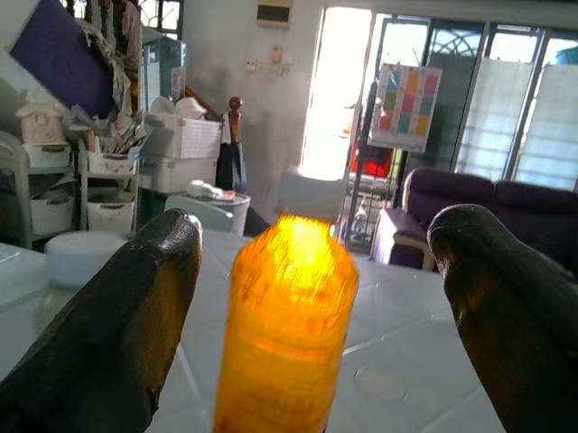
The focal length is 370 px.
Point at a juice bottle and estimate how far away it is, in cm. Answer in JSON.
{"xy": [290, 325], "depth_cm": 12.6}
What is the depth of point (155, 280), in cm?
6.5
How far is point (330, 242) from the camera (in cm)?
13.9
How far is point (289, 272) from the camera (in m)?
0.127
